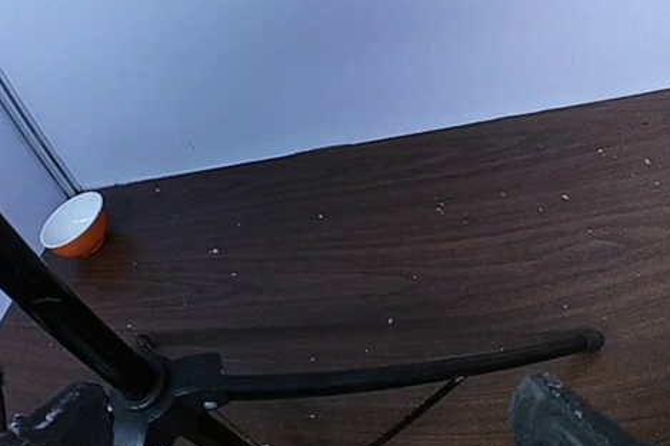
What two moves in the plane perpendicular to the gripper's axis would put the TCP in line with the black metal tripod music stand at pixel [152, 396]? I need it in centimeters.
Left: 7.8 centimeters, down: 10.9 centimeters
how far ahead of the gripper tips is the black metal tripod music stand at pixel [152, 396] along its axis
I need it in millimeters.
86 millimeters
